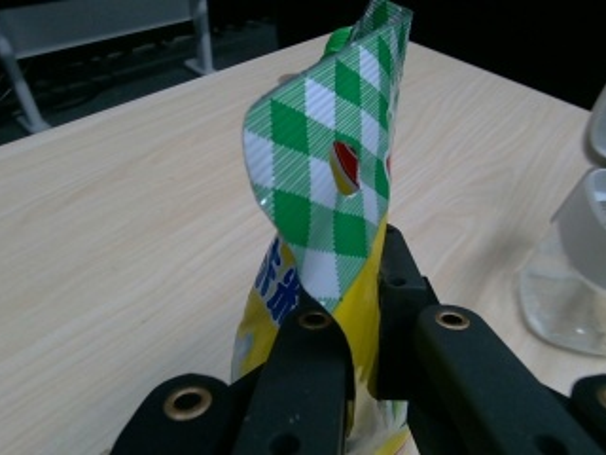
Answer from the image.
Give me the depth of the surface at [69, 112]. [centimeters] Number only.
171.9

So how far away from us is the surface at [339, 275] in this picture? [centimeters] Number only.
6.6

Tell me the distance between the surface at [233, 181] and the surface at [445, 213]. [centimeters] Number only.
19.6

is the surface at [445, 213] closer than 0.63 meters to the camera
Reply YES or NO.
YES

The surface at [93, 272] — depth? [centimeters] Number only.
30.1

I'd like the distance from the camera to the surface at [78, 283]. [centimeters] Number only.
29.3

